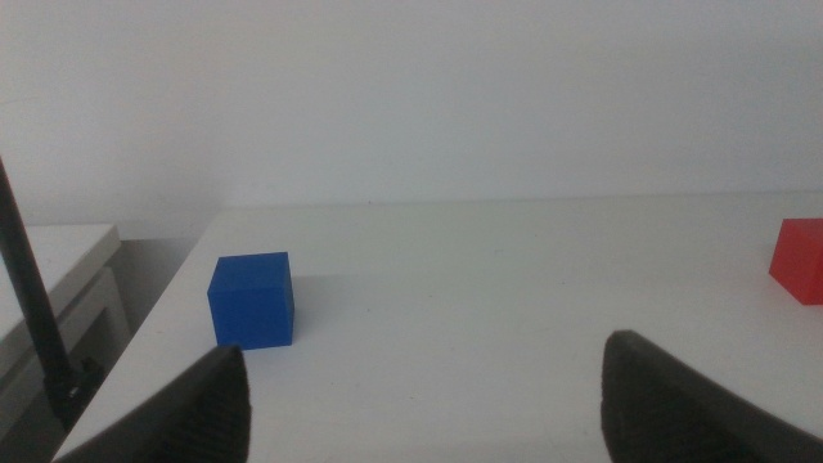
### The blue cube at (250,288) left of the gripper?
Yes.

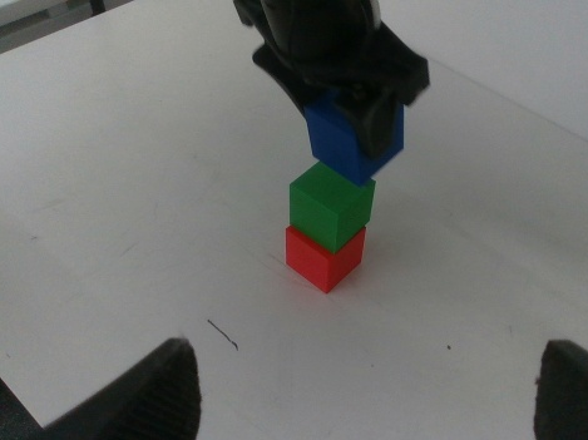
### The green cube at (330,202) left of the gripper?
Yes.

